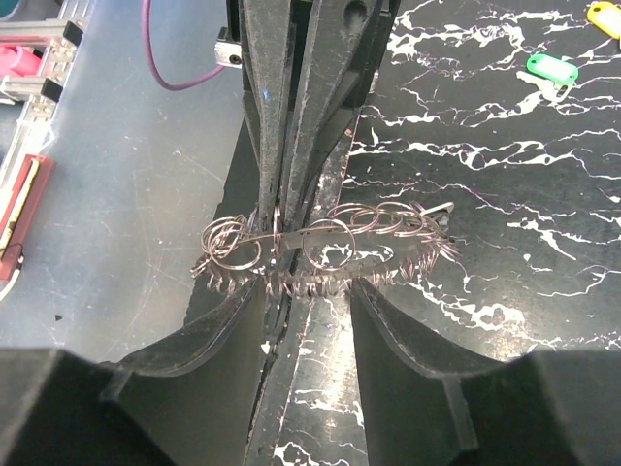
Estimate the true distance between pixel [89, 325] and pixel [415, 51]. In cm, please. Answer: 54.6 centimeters
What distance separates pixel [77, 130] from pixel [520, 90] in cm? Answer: 63.9 centimeters
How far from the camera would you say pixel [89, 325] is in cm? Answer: 51.5 centimeters
